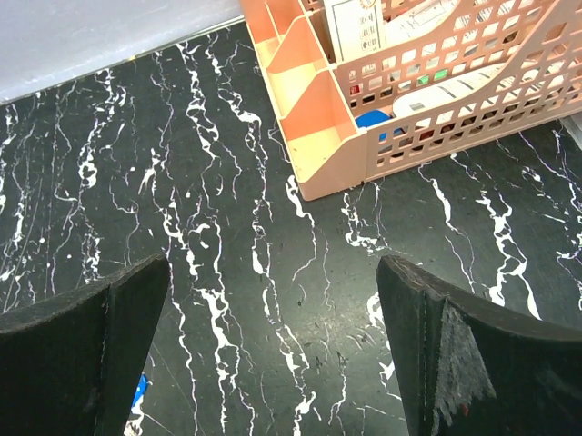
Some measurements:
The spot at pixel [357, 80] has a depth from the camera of 14.2in.
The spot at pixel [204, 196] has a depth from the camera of 16.1in.
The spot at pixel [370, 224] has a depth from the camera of 14.2in.
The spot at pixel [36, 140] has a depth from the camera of 19.4in.
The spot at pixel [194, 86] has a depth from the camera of 18.9in.
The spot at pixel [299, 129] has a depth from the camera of 15.6in.
